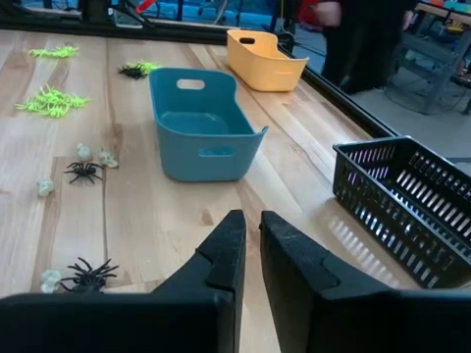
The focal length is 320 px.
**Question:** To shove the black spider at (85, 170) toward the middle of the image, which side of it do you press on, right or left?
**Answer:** left

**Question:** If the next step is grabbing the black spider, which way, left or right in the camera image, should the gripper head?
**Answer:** left

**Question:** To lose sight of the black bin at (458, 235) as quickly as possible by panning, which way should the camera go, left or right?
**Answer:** left

